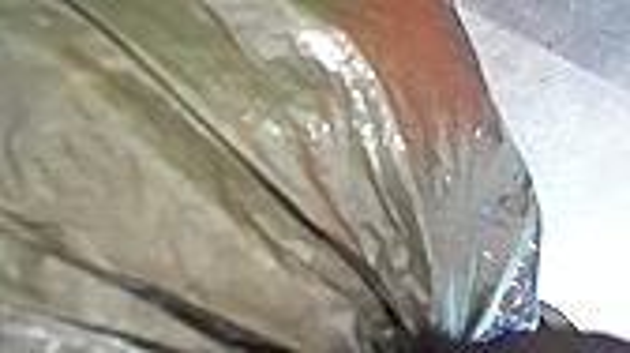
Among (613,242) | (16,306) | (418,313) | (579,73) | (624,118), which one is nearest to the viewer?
(16,306)

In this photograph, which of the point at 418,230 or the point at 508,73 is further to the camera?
the point at 508,73

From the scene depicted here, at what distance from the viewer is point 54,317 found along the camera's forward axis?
0.288ft

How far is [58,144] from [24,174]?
12 millimetres

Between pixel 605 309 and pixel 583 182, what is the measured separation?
1.126 feet

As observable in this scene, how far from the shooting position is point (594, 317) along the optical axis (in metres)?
0.73

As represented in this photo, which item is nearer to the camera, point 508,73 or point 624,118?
point 508,73

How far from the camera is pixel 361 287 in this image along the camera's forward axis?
121 mm

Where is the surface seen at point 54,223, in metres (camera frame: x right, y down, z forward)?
(-0.068, 0.012, 0.088)

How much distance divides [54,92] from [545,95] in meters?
0.62

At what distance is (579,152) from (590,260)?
0.25m

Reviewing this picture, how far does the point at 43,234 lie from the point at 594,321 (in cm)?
98.4

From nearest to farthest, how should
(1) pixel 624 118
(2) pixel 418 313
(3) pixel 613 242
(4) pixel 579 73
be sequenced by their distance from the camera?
(2) pixel 418 313, (4) pixel 579 73, (1) pixel 624 118, (3) pixel 613 242

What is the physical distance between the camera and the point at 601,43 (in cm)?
55.0

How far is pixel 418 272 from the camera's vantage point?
127 mm

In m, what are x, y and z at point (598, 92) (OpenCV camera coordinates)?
(0.479, -0.143, 0.573)

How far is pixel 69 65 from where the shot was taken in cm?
9.0

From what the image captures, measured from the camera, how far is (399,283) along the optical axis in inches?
4.89

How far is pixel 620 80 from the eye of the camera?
0.59 metres

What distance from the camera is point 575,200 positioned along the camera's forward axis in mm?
619

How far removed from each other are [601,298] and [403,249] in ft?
2.84

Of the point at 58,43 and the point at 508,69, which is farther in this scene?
the point at 508,69

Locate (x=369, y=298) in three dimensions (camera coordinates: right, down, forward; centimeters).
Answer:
(1.9, 4.4, 12.1)
